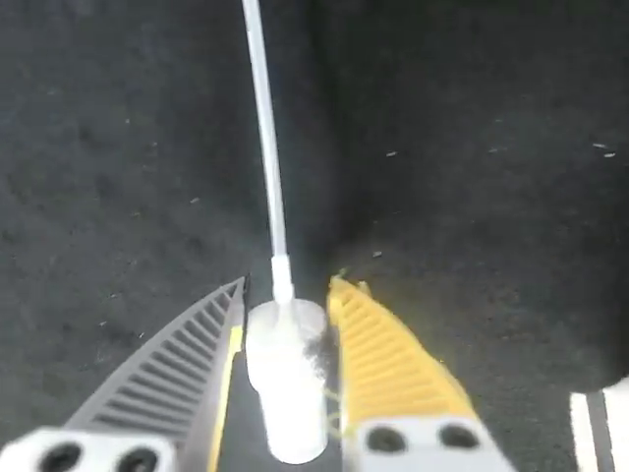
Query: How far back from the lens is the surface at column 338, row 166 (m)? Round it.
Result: Around 0.14 m.
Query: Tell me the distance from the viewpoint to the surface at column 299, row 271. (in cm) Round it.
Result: Around 15 cm.
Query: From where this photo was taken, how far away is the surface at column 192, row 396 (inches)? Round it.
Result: Around 4 in.
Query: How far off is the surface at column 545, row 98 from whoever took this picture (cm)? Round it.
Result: Around 12 cm.
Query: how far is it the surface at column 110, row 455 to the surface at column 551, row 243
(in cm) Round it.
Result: Around 13 cm.
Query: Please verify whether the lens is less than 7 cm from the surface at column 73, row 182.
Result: No.
